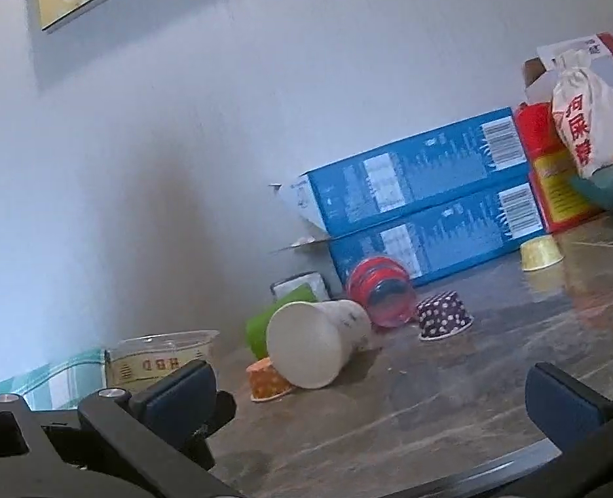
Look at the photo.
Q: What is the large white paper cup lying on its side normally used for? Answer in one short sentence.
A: It is normally used for holding drinks.
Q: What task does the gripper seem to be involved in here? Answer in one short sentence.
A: It seems to be picking up or tidying cups scattered on a tabletop.
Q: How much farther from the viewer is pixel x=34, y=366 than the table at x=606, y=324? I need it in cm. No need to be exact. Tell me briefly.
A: Just about 77 centimeters.
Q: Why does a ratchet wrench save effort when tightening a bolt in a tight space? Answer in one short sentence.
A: It turns the bolt in one direction and swings back freely, so it needn't be lifted off and repositioned.
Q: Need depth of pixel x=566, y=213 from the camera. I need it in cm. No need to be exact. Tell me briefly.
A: Approximately 65 centimeters.
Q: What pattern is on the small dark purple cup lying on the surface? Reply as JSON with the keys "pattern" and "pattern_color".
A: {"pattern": "polka dots", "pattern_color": "white"}
